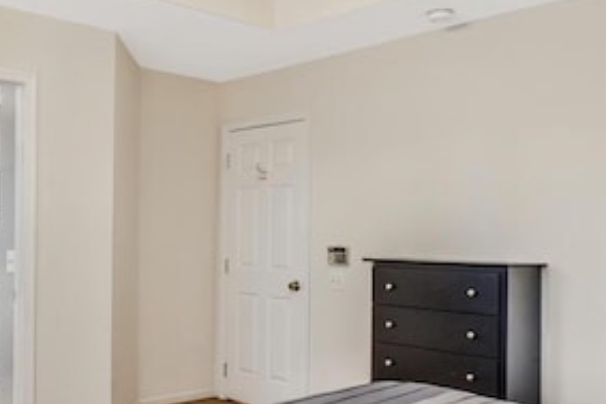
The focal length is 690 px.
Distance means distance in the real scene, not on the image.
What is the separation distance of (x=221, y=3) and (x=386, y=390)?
85.7 inches

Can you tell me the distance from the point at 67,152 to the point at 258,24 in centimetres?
126

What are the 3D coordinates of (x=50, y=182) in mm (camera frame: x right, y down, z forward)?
(-1346, -105, 3494)

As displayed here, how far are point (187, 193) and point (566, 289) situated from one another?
255cm

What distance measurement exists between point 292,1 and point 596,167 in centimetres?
177

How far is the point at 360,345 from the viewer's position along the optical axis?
4.25 metres

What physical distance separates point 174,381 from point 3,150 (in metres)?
2.09

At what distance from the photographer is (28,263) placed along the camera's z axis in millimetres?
3380

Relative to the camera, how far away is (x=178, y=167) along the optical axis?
4867 mm

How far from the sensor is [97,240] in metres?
3.71

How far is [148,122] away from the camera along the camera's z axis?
15.3 feet

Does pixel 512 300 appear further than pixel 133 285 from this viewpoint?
No

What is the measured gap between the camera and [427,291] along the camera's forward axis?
355 cm

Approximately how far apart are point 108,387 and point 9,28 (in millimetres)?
2018

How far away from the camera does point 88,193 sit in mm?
3679

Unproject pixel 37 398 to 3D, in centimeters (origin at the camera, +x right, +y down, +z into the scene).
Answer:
(-140, 104, 340)

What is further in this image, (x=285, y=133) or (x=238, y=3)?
(x=285, y=133)

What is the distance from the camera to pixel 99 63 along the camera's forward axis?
12.3 ft

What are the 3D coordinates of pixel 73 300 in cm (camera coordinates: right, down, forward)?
(-126, 54, 358)

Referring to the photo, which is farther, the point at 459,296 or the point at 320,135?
the point at 320,135

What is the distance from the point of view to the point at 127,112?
13.7ft
